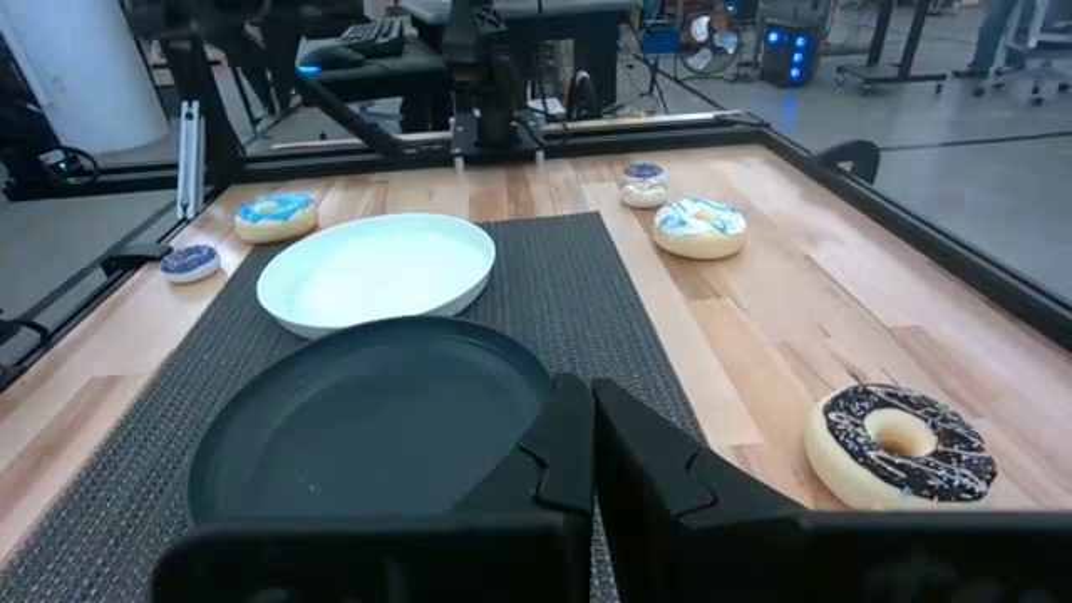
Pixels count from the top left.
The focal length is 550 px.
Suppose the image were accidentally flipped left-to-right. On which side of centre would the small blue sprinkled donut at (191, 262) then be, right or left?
right

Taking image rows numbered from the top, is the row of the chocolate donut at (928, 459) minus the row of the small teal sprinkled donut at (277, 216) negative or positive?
positive

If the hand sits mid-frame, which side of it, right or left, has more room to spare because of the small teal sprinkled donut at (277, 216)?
right

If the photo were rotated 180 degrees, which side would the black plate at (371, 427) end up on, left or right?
right

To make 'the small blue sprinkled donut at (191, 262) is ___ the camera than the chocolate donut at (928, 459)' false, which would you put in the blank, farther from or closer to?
closer to

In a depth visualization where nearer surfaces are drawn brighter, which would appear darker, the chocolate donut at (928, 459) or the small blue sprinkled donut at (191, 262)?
the small blue sprinkled donut

